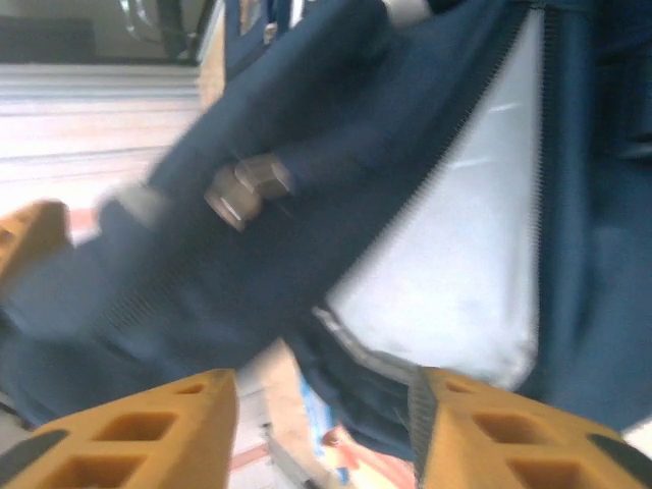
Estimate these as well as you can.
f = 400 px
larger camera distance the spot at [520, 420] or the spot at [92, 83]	the spot at [92, 83]
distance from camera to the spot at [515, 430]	73 mm
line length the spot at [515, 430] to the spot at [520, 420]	3 mm
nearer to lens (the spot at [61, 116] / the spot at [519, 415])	the spot at [519, 415]
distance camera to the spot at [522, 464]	58 mm
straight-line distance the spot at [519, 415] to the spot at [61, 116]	840 mm
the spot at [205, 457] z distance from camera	72 mm
